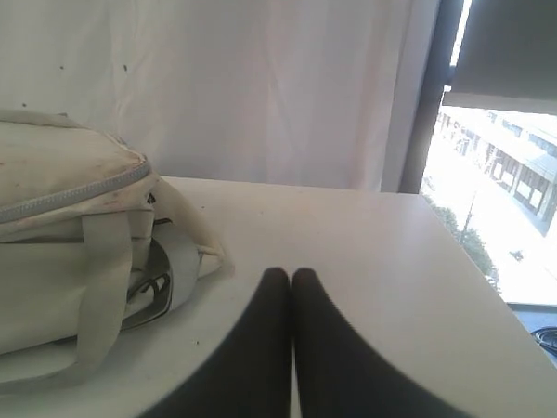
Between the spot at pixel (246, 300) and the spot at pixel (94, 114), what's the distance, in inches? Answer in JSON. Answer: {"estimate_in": 18.5}
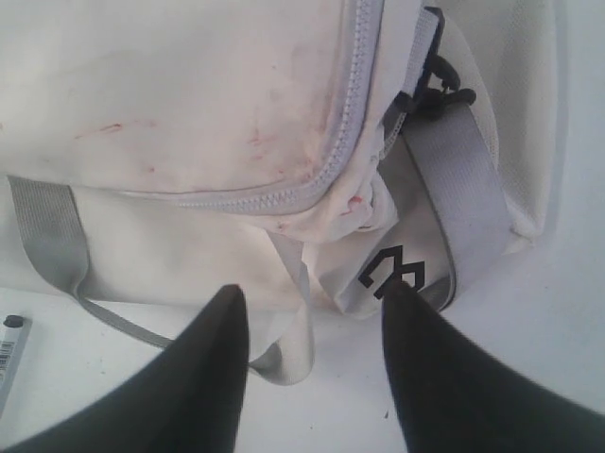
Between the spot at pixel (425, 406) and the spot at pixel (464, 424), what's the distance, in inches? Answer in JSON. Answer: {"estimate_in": 0.8}
